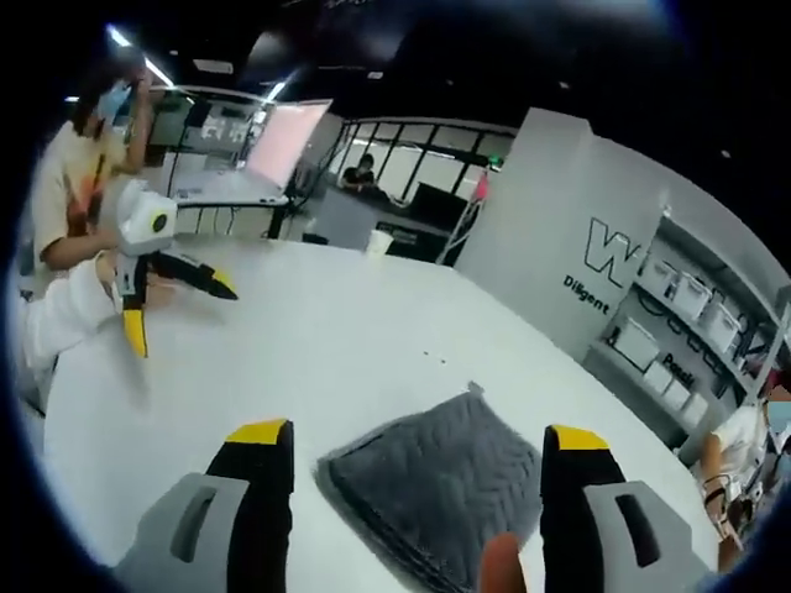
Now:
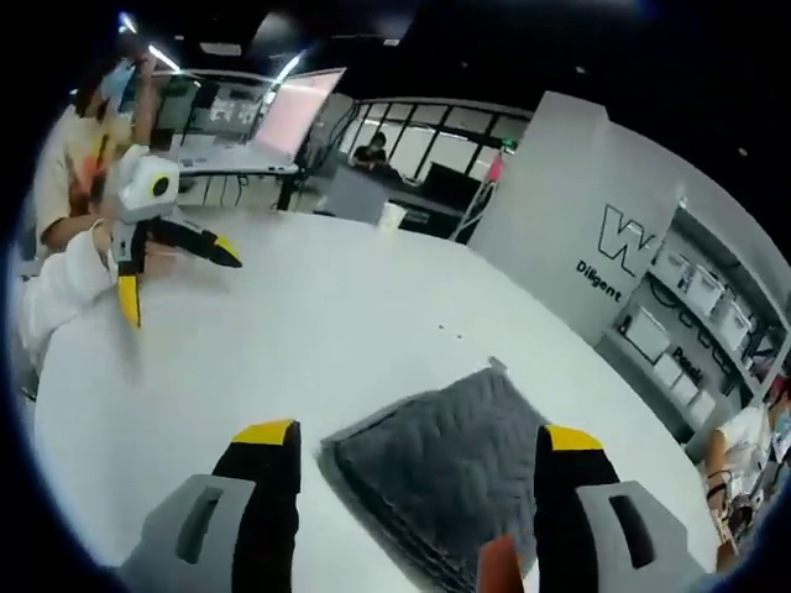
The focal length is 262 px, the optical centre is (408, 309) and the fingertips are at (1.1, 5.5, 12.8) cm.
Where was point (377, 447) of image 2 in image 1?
[367, 465]
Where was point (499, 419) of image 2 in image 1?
[476, 437]
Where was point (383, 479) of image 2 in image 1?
[373, 493]
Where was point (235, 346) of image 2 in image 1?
[234, 375]
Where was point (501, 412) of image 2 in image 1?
[477, 431]
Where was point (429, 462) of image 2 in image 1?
[412, 477]
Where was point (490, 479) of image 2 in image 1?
[466, 491]
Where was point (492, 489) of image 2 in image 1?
[469, 499]
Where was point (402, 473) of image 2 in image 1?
[388, 487]
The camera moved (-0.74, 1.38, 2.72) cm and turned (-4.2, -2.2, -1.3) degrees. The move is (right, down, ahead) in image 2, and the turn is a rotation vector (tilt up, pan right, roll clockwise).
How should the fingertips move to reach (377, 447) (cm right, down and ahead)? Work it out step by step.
In image 1: (367, 465)
Lens distortion: too large to triangulate
Depth by eye ≈ 16.2 cm
Right of the camera ≈ -2.1 cm
Down from the camera ≈ 9.5 cm
From the fingertips = (right, down, depth) - fingertips = (-2.1, 9.5, 16.2) - (1.1, 5.5, 12.8) = (-3.2, 4.0, 3.4) cm
Would the fingertips close on that exact spot? no
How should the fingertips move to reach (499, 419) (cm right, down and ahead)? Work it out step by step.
In image 1: (476, 437)
Lens distortion: too large to triangulate
Depth by eye ≈ 20.4 cm
Right of the camera ≈ 7.9 cm
Down from the camera ≈ 9.5 cm
From the fingertips = (right, down, depth) - fingertips = (7.9, 9.5, 20.4) - (1.1, 5.5, 12.8) = (6.8, 4.0, 7.6) cm
Would the fingertips close on that exact spot? no
